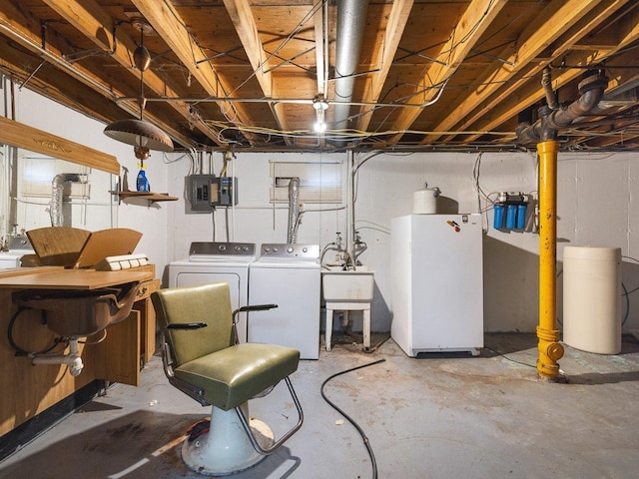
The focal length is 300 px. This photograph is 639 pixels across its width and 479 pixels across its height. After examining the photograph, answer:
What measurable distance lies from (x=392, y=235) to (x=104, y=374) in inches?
113

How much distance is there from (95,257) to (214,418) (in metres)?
1.43

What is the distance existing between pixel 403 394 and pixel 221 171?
2.98 m

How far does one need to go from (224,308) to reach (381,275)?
7.06 feet

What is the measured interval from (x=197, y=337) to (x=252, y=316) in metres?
1.09

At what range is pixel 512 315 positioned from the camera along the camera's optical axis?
11.6 ft

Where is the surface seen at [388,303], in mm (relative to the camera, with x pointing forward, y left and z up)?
(3557, -819, -760)

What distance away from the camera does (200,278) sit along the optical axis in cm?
278

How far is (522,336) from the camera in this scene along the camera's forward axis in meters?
3.43

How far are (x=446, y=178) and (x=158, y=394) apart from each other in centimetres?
357

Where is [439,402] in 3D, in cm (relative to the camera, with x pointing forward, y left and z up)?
(210, -84, -114)

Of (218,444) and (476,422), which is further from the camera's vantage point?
(476,422)

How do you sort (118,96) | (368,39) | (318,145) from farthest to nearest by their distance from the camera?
(318,145), (118,96), (368,39)

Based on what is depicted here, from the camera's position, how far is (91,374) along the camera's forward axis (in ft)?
6.88

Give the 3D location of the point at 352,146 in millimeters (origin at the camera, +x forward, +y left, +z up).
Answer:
(3393, -377, 1051)

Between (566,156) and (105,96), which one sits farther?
(566,156)

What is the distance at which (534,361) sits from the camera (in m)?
2.76

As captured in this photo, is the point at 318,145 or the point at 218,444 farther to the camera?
the point at 318,145

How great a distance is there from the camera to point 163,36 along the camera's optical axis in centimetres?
160

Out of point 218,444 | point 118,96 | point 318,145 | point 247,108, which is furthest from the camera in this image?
point 318,145

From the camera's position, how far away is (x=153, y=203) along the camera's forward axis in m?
3.33

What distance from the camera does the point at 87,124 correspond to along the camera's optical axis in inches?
96.0

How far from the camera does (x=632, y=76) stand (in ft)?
6.75
